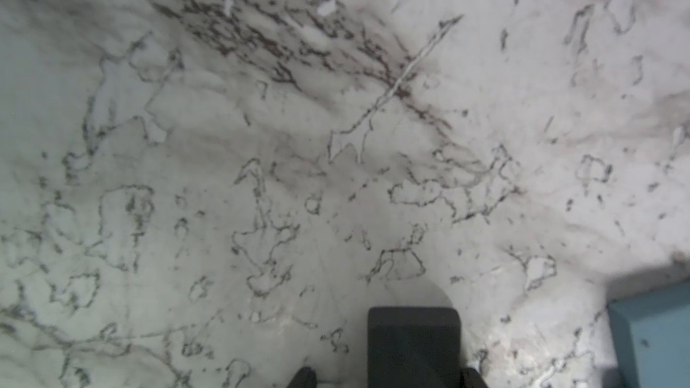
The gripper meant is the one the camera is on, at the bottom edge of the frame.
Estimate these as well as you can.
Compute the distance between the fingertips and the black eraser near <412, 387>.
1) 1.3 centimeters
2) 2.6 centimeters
1) 1.3 centimeters
